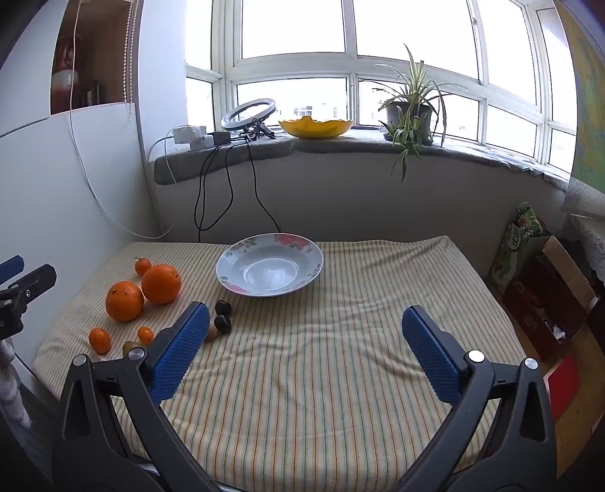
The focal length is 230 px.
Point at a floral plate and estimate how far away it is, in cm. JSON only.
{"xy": [265, 265], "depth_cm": 41.6}
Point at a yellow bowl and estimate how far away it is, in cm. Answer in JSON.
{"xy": [305, 127], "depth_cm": 50.7}
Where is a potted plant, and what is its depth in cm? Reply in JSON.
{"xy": [408, 105], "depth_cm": 45.0}
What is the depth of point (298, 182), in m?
0.574
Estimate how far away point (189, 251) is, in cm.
47.1
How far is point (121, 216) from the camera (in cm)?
49.4
